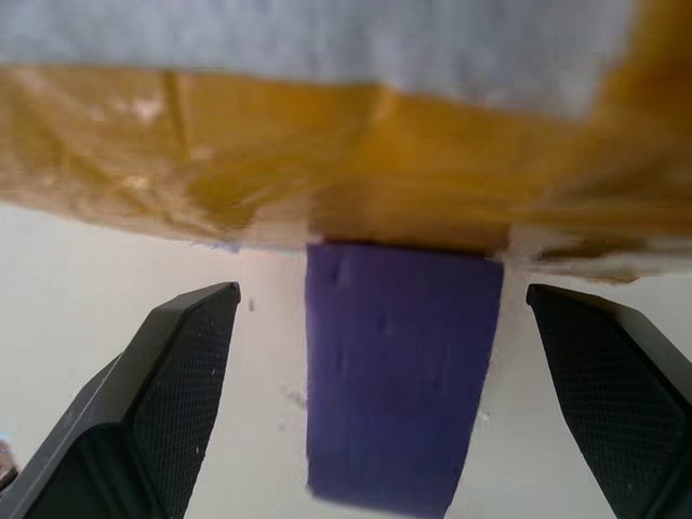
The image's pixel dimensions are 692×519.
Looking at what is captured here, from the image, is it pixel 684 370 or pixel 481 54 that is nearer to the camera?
pixel 481 54

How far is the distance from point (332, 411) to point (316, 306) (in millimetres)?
22

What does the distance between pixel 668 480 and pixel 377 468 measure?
0.050m

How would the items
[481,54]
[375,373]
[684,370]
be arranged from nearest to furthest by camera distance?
1. [481,54]
2. [684,370]
3. [375,373]

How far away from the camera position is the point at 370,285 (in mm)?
82

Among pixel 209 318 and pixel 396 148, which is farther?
pixel 209 318

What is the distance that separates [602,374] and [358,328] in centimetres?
4.4

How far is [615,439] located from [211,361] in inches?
2.88

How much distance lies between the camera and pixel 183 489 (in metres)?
0.070

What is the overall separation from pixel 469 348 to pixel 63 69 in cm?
7.9

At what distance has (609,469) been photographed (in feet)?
0.239

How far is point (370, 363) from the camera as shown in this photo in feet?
0.277

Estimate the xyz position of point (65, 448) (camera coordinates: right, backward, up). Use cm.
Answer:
(-3.7, -5.5, -2.4)

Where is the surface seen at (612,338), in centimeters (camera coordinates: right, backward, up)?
(4.6, -7.2, -1.3)

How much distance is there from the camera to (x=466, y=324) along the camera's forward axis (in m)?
0.083

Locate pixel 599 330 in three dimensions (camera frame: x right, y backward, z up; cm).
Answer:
(4.6, -7.6, -1.2)

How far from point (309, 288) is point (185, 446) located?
0.116ft

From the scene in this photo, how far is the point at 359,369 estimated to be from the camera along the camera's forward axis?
8.5cm

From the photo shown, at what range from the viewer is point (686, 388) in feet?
0.199

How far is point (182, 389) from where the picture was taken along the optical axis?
0.232 ft

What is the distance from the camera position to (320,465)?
3.61 inches

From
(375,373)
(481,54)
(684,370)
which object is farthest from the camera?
(375,373)

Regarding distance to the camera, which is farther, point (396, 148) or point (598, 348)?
point (598, 348)
